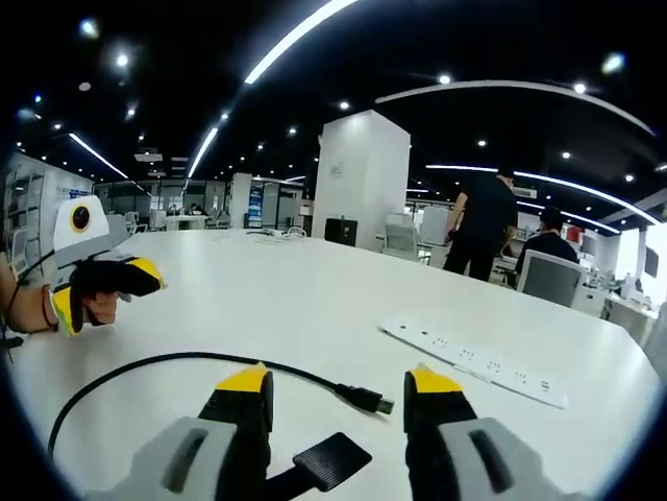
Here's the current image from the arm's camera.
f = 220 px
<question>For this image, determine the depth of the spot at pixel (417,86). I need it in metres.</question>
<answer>1.99</answer>
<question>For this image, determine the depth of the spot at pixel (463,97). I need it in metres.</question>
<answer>1.92</answer>
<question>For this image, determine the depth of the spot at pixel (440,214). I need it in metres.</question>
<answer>2.01</answer>
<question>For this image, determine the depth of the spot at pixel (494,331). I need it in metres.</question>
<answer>0.30</answer>
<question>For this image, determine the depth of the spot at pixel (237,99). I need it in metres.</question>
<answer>2.48</answer>
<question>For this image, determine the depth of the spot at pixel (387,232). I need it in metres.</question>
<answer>2.43</answer>
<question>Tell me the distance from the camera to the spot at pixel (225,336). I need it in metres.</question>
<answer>0.24</answer>
